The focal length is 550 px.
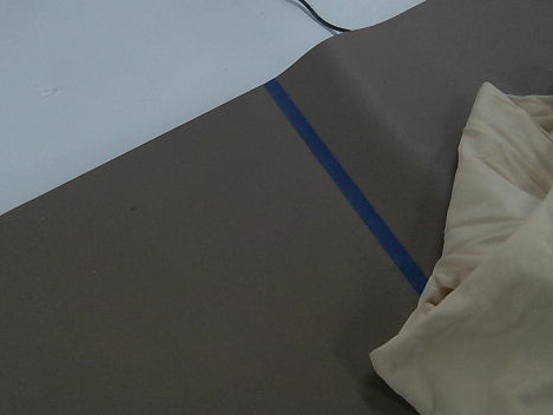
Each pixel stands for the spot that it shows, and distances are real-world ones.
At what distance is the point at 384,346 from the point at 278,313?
0.206ft

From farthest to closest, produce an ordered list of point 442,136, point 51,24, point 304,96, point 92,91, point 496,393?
point 51,24 → point 92,91 → point 304,96 → point 442,136 → point 496,393

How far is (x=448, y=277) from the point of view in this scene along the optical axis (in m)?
0.306

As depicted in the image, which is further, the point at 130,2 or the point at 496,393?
the point at 130,2

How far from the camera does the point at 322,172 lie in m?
0.353

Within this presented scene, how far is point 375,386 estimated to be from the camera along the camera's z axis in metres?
0.289

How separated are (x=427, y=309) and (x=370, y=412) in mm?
63

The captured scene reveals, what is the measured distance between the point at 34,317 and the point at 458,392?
0.243m

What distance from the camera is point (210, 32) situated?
22.21 inches

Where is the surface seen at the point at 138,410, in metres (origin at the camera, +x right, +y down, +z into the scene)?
(-0.074, 0.110, 0.294)

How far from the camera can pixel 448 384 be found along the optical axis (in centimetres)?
28.5

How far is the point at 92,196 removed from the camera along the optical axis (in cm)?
36.1

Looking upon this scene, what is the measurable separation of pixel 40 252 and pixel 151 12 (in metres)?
0.340

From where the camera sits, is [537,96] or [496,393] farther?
[537,96]

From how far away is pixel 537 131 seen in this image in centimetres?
34.7

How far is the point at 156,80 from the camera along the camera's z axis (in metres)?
0.539

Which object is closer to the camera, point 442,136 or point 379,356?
point 379,356

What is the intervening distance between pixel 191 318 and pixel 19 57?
408 mm

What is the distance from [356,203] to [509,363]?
122 mm

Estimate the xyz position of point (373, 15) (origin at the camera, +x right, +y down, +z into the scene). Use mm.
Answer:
(97, -192, 554)

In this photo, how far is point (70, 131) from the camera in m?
0.519

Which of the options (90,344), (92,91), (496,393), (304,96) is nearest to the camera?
(496,393)

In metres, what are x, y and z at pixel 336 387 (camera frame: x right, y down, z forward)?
(0.032, 0.095, 0.290)
